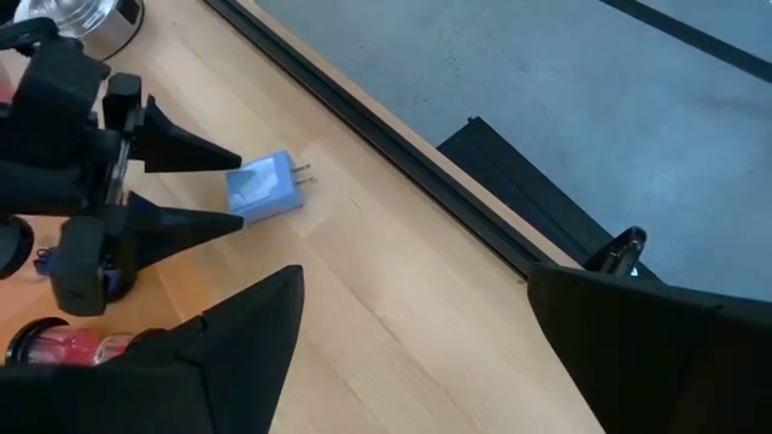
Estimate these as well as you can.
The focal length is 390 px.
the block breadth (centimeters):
6.0
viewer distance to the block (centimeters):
32.3
